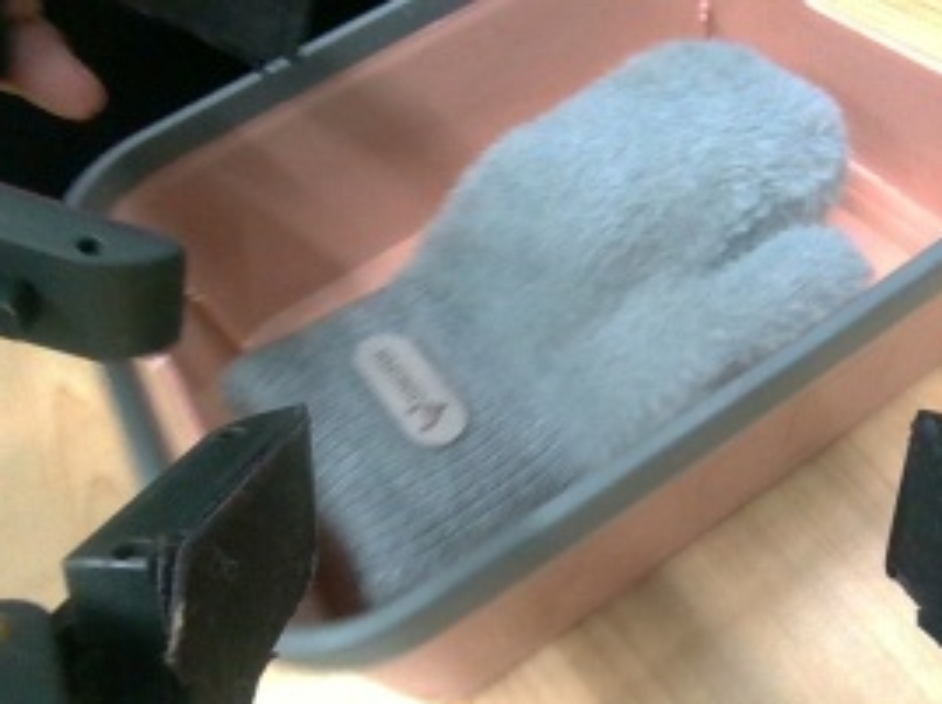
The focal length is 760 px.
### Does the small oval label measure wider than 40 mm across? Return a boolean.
False

